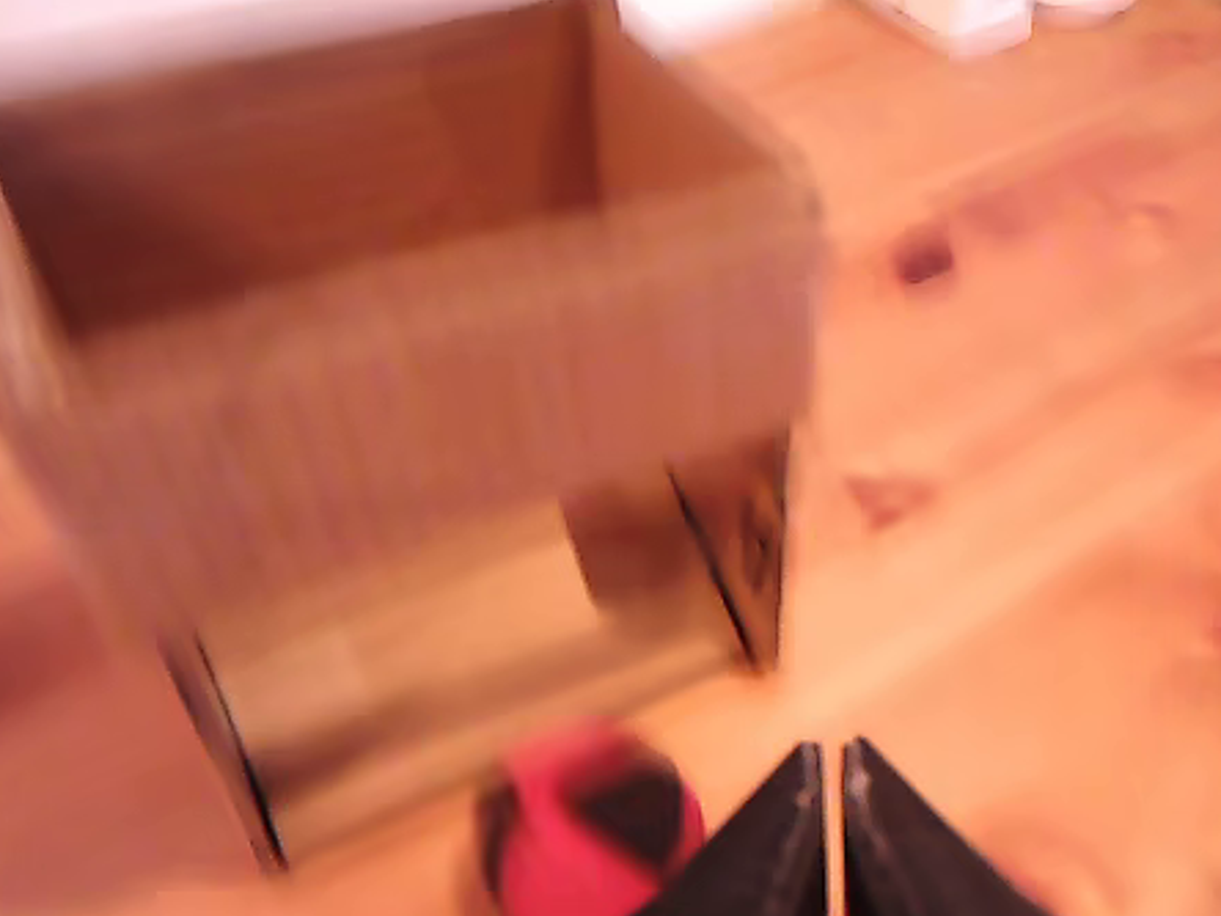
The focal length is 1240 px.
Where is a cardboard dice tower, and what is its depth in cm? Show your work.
Location: (312, 336)
Opposite edges: (32, 479), (810, 327)
Apparent size = √((810 - 32)² + (479 - 327)²) = 793 px
Physical size ≈ 15.3 cm
Depth = focal length × physical size / apparent size = 1240 × 15.3 / 793 = 23.9 cm
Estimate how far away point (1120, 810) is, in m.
0.35
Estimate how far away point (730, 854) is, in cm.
10.2
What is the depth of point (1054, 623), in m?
0.39
